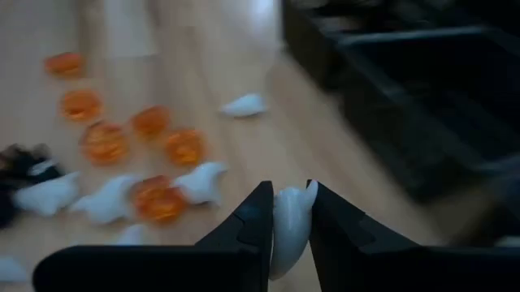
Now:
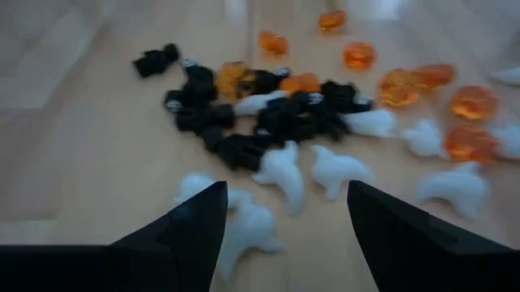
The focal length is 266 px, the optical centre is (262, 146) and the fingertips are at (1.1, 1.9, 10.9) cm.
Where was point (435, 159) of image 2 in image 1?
[122, 222]
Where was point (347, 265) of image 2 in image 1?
out of view
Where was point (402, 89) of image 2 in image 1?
[104, 144]
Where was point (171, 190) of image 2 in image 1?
out of view
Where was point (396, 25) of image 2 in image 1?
[148, 61]
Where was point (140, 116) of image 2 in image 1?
out of view
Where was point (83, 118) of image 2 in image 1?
out of view
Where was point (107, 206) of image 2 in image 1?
out of view
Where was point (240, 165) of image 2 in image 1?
out of view
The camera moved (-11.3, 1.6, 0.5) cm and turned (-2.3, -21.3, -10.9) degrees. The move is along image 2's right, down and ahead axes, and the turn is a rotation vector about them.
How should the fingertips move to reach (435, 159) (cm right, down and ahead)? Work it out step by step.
Match in image 1: (122, 222)
Lens distortion: small
With the camera's turn undone = (122, 222) rotated by (2.3, 21.3, 10.9) degrees = (223, 187)
Disparity in x = 223 - 435 = -212 px
Pixels from centre = 223 - 262 = -39 px
Depth = (focal length * move right - pixels from centre * move ahead) / disparity = (266 * (-11.3) - (-39) * 0.5) / (-212) = (-3005.8 - (-19.5)) / (-212) = -2986.3 / (-212) = 14.1 cm
Right of the camera = (x - centre x) * depth / focal length = (435 - 262) * 14.1 / 266 = 9.2 cm
Down from the camera = (y - centre y) * depth / focal length = (159 - 146) * 14.1 / 266 = 0.7 cm
Offset = (right, down, depth) - fingertips = (9.2, 0.7, 14.1) - (1.1, 1.9, 10.9) = (8.1, -1.2, 3.2) cm
Between the fingers? no
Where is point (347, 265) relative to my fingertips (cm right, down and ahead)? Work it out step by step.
Match in image 1: out of view, so can't triangulate
Depth: about 10.6 cm
Right of the camera = (x - centre x) * depth / focal length = (347 - 262) * 10.6 / 266 = 3.4 cm
Down from the camera = (y - centre y) * depth / focal length = (265 - 146) * 10.6 / 266 = 4.7 cm
Offset = (right, down, depth) - fingertips = (3.4, 4.7, 10.6) - (1.1, 1.9, 10.9) = (2.3, 2.8, -0.3) cm
Between the fingers? no
